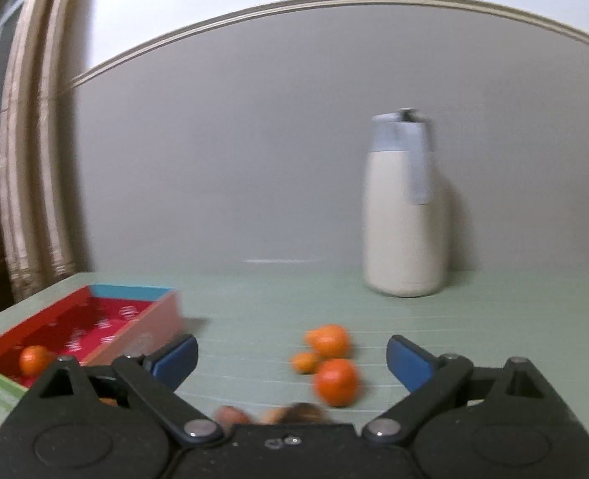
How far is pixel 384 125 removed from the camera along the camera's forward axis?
0.411m

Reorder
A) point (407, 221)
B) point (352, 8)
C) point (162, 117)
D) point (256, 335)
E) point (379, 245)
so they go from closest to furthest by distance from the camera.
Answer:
point (256, 335) < point (407, 221) < point (379, 245) < point (352, 8) < point (162, 117)

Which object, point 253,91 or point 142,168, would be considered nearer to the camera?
point 253,91

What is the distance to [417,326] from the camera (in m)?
0.352

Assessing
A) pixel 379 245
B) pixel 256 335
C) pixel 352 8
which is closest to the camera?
pixel 256 335

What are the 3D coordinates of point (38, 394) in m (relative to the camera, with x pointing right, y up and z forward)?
(-0.069, -0.040, 0.055)

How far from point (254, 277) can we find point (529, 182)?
56.5 centimetres

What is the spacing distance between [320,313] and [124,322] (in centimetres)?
28.5

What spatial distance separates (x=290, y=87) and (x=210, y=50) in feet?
0.671

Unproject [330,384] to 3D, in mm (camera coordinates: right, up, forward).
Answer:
(28, -112, 225)

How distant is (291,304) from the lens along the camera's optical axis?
0.450 meters

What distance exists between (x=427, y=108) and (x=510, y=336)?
402 millimetres

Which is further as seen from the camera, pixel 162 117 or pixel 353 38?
pixel 162 117

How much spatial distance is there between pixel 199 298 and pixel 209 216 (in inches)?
7.89

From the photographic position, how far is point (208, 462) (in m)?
0.043

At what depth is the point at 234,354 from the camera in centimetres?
32.5

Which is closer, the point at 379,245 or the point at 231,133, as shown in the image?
the point at 379,245

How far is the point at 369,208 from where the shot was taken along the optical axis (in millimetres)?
454

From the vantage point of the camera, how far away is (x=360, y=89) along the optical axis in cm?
51.5

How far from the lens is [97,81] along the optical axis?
0.634 m

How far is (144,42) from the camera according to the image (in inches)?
22.97

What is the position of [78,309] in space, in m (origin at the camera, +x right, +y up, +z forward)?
(-0.315, -0.095, 0.369)
